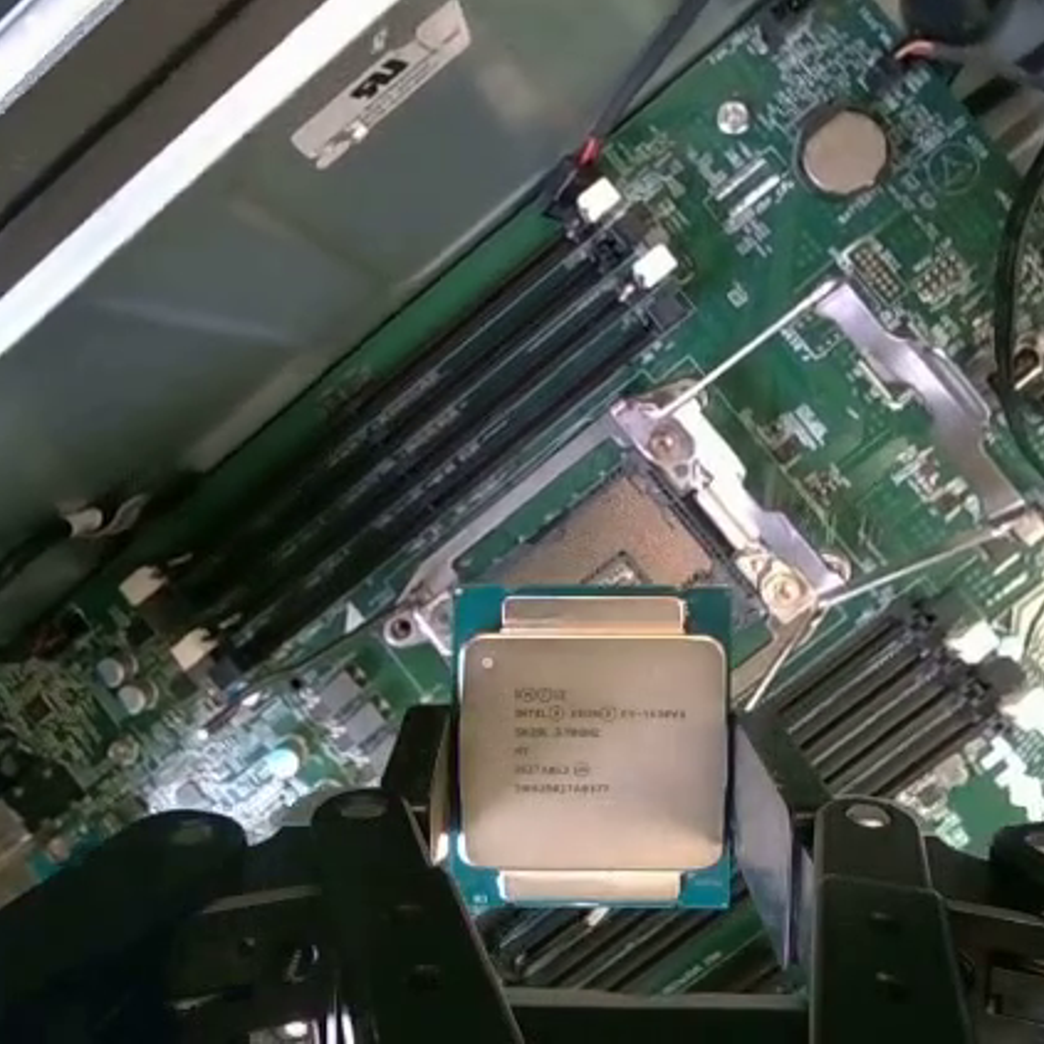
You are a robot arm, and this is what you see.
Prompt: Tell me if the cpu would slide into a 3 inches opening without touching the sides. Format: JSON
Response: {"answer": true}

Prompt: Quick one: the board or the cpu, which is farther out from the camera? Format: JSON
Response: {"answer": "board"}

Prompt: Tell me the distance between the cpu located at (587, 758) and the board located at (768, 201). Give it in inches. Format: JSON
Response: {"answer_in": 6.3}

